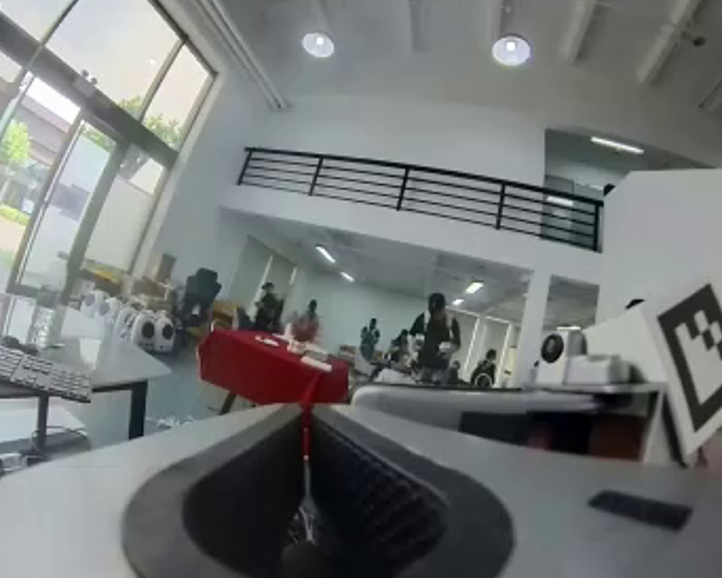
> Using depth, how far is the point at (277, 287) from the point at (70, 30)? Give it in m. Leave out the unit.
5.08
> Using depth, how far is the point at (338, 64) from the point at (224, 157)? Give it in m. Leave out the unit.
2.65
> Using depth, how far is the point at (186, 43) from the point at (269, 209)? Give it in m. Leave out the unit.
2.96
